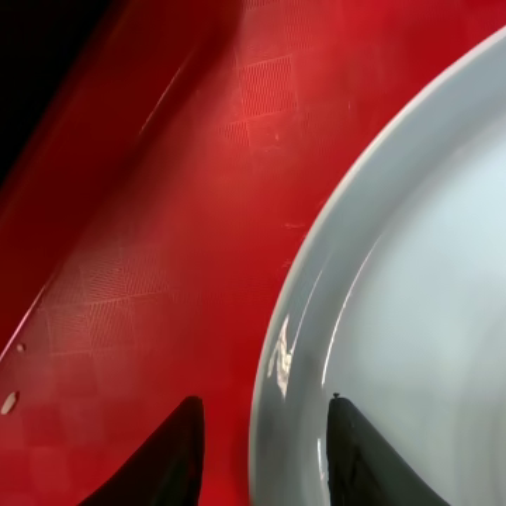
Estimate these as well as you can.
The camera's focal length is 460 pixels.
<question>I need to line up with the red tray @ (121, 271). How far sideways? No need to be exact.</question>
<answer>left by 4 centimetres</answer>
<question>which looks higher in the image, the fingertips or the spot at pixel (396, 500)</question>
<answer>the fingertips</answer>
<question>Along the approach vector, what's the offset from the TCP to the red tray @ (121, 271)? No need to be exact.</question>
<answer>3 centimetres</answer>
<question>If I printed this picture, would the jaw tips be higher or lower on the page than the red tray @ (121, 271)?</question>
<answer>lower</answer>
